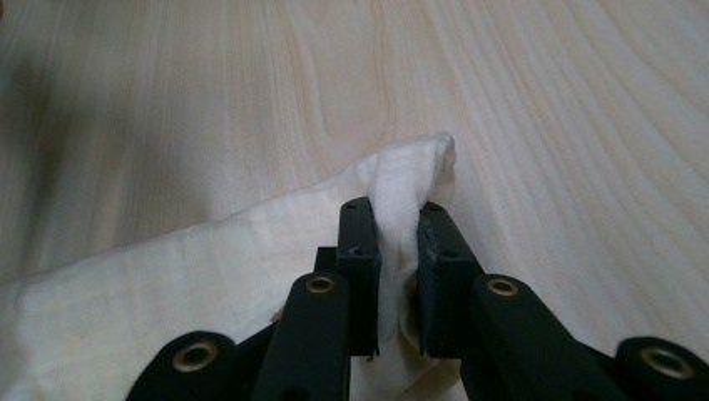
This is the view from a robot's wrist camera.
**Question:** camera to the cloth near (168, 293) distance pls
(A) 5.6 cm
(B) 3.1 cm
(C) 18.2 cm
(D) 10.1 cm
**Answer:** D

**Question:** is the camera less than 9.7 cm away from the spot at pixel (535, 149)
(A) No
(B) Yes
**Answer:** A

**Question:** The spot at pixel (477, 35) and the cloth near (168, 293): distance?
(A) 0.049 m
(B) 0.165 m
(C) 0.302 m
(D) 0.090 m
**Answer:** B

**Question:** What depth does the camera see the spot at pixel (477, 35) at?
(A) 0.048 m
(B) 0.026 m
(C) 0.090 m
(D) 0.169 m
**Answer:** D

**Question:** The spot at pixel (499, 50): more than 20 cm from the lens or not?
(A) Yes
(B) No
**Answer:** B

